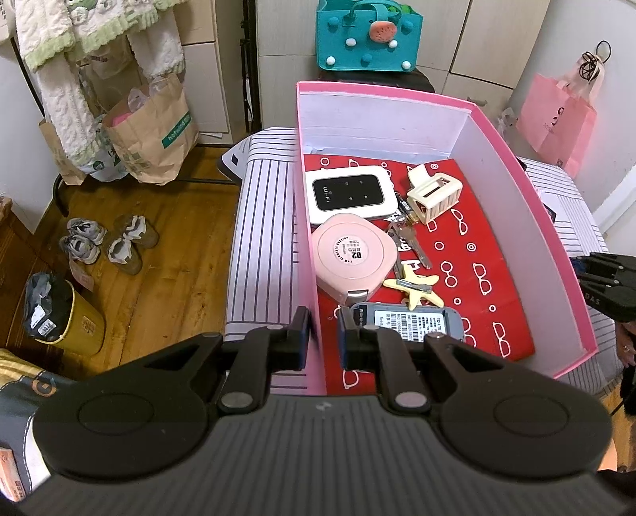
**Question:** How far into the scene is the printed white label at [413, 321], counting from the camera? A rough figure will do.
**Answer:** 23 centimeters.

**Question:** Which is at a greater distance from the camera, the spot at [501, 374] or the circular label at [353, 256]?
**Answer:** The circular label at [353, 256].

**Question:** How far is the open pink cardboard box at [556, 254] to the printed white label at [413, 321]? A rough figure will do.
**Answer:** 14 centimeters.

